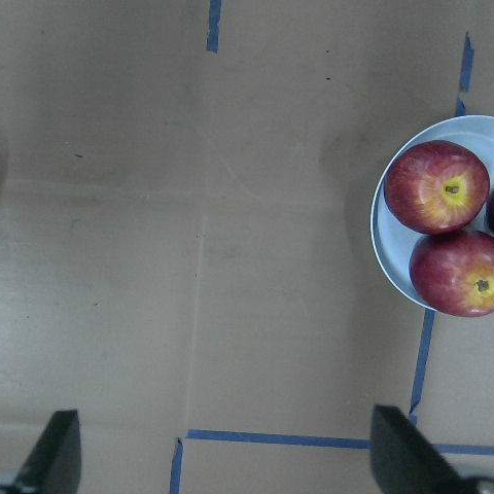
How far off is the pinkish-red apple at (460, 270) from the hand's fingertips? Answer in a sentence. The pinkish-red apple at (460, 270) lies roughly 12.9 in from the fingertips.
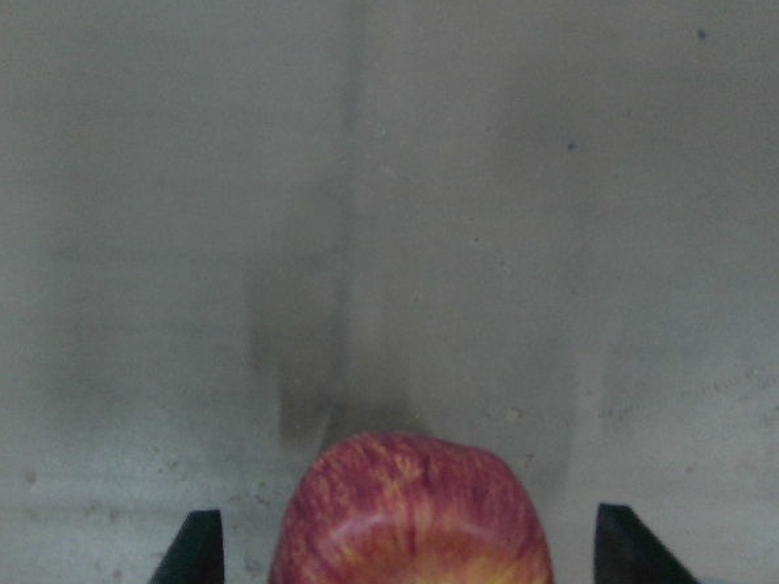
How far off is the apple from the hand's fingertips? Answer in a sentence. The apple lies roughly 1.8 in from the fingertips.
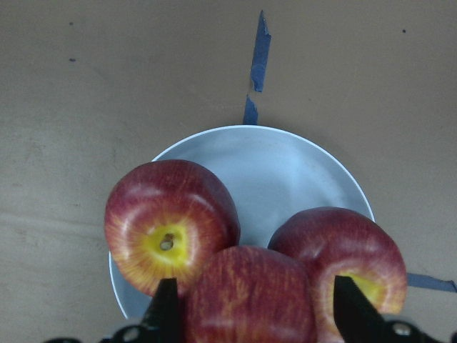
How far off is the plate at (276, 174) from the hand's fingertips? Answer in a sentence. The plate lies roughly 3.7 in from the fingertips.
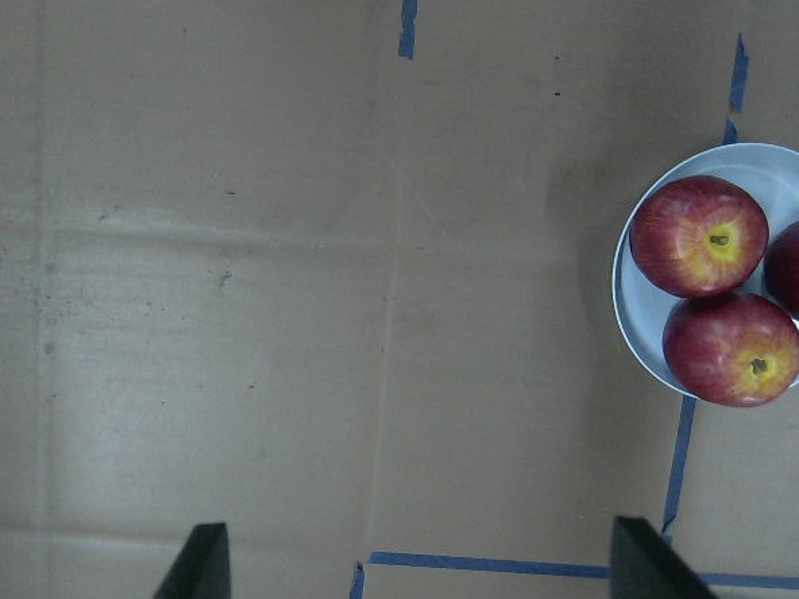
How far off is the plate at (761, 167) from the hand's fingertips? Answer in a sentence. The plate lies roughly 16.5 in from the fingertips.
